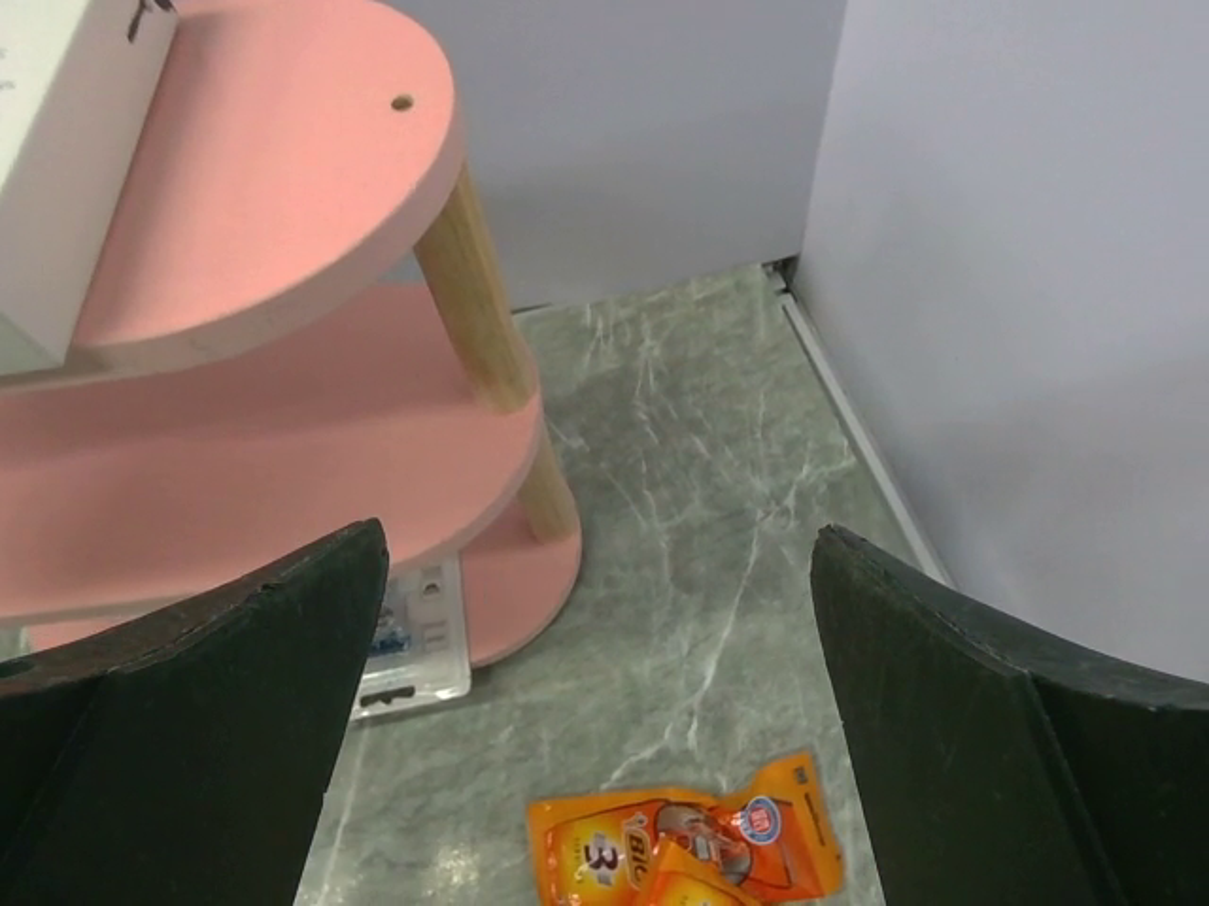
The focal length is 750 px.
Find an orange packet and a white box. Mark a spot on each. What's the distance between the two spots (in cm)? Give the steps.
Orange packet: at (766, 835), depth ≈ 41.7 cm
White box: at (82, 61), depth ≈ 21.7 cm
Difference across the image ≈ 41.2 cm
Depth difference = 41.7 − 21.7 = 20.0 cm
Total distance = √(difference across the image² + depth difference²) = √(41.2² + 20.0²) = 45.8 cm
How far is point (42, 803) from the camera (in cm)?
6.3
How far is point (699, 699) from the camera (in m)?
0.486
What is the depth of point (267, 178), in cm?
22.8
